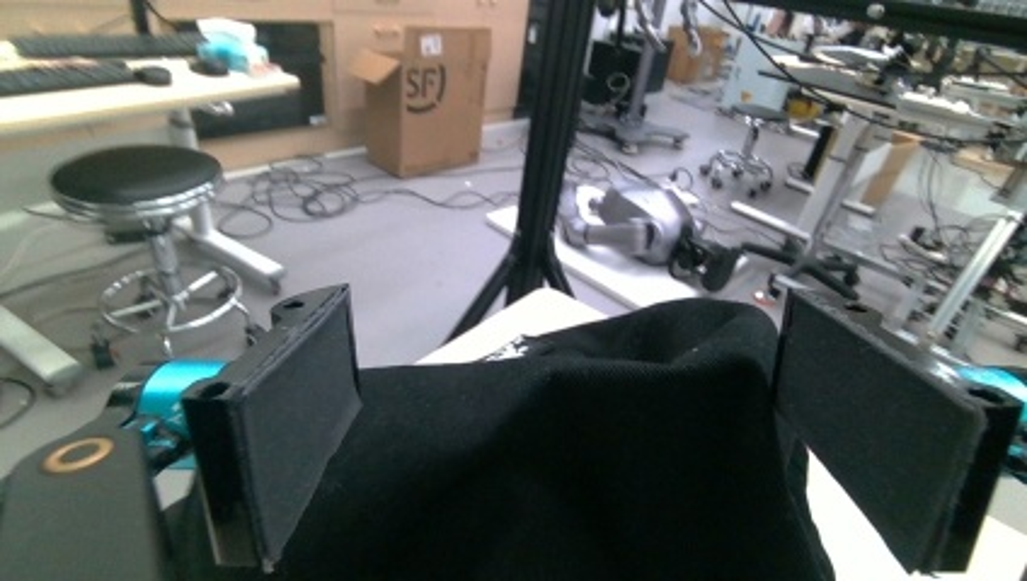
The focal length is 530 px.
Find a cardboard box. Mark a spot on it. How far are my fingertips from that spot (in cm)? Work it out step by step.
Where the fingertips would meet: at (561, 319), depth: about 11.2 cm
Cardboard box: at (425, 98), depth: about 231.9 cm
Ahead = object depth - fingertip depth = 231.9 - 11.2 = 220.7 cm
Right of the fingertips: about -39.3 cm
Down from the fingertips: about -84.9 cm
Total distance = sqrt(ahead^2 + right^2 + down^2) = sqrt(220.7^2 + (-39.3)^2 + (-84.9)^2) = 239.7 cm
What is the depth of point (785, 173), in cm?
325.4
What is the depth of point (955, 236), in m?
2.515
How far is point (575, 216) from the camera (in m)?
2.033
